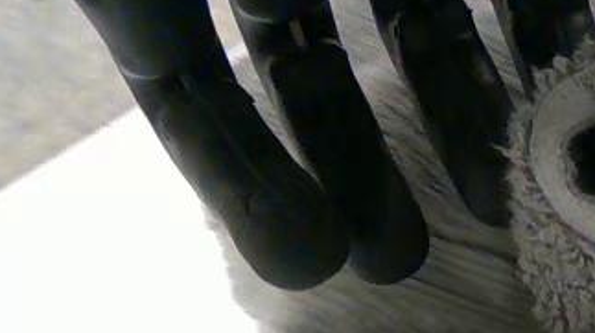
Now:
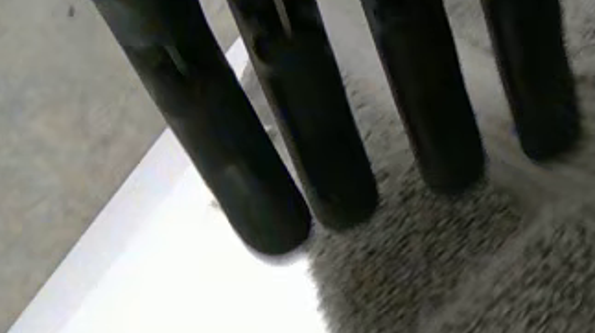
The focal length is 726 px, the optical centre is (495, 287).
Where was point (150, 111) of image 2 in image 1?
[85, 110]
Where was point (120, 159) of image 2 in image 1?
[38, 147]
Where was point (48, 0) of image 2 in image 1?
out of view
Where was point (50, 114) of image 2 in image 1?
out of view
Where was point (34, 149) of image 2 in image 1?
out of view
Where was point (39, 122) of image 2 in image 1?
out of view
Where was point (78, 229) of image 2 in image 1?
out of view
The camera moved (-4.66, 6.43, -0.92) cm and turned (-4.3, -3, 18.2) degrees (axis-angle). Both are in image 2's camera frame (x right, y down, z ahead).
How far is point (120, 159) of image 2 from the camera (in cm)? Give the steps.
Match in image 1: (38, 147)
Lens distortion: small
Corrected for the turn = (38, 147) rotated by (4.3, 3, -18.2) degrees = (56, 238)
Disparity in y = 238 - 159 = 79 px
Pixels from centre = 238 - 287 = -49 px
Depth = (focal length * move down - pixels from centre * move ahead) / disparity = (726 * 6.43 - (-49) * (-0.92)) / 79 = (4668.18 - 45.08) / 79 = 4623.1 / 79 = 58.5 cm
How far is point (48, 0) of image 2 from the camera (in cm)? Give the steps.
Match in image 1: out of view, so can't triangulate
Estimated depth ≈ 52.4 cm
